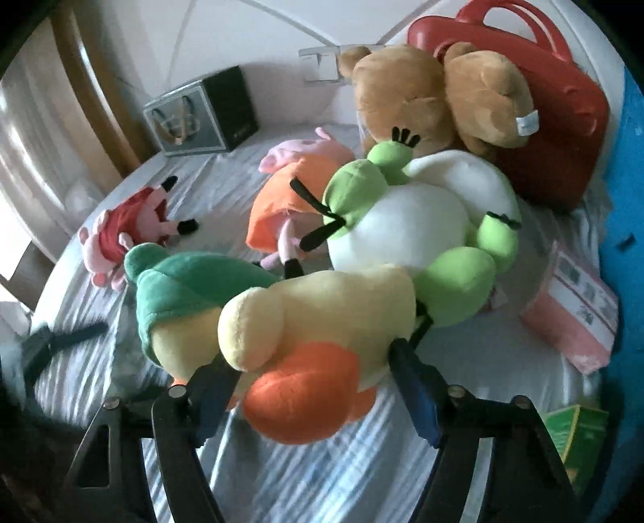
1. Of the two, the surface at column 285, row 352 and the surface at column 508, row 123, which is closest to the camera?
the surface at column 285, row 352
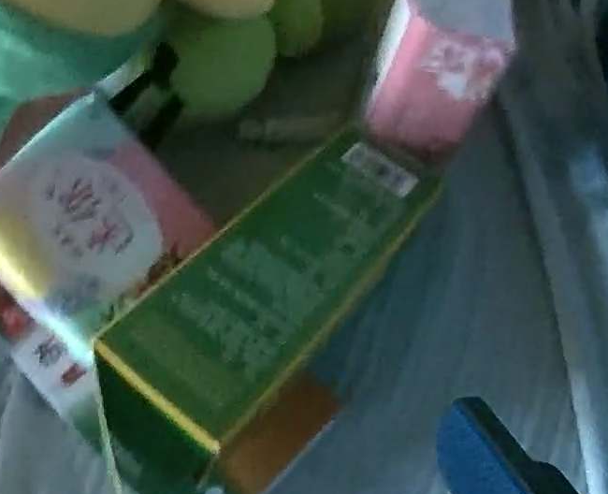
2. Of the two, the surface at column 291, row 145 and the surface at column 283, row 200, which is closest to the camera?
the surface at column 283, row 200
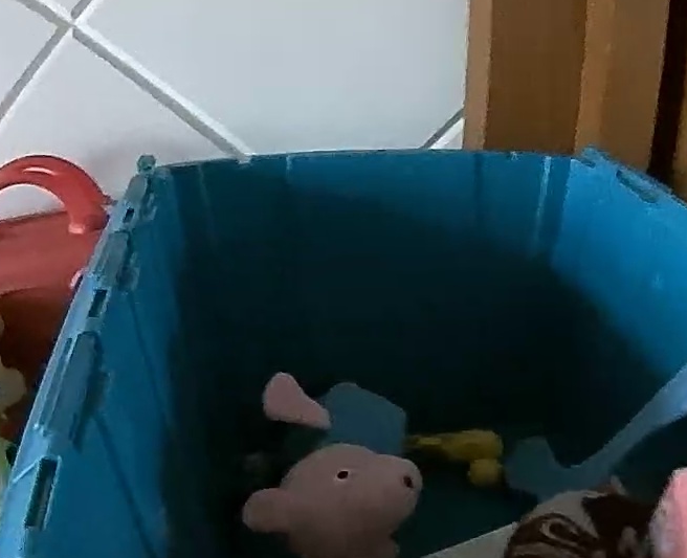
3. Of the two, the surface at column 410, row 283 and the surface at column 119, row 276, which is closest to the camera?
the surface at column 119, row 276
